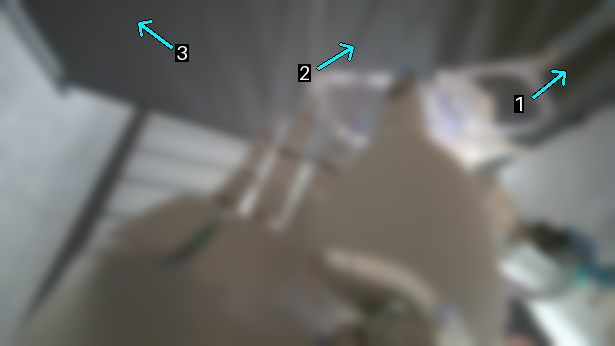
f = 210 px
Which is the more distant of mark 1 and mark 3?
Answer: mark 1
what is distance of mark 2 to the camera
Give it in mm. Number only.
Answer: 537
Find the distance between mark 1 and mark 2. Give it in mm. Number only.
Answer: 596
